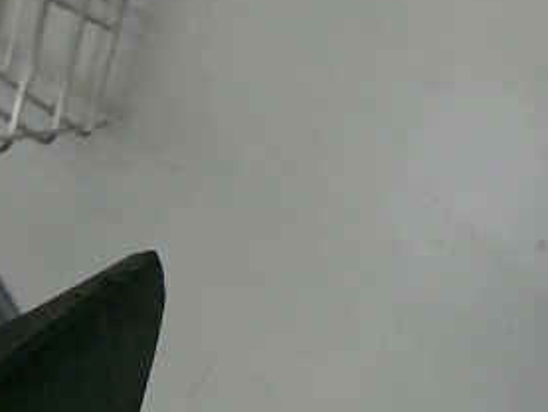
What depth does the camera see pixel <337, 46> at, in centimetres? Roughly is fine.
37

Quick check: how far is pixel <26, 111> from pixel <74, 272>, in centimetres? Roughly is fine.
12

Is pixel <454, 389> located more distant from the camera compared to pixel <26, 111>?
Nope.

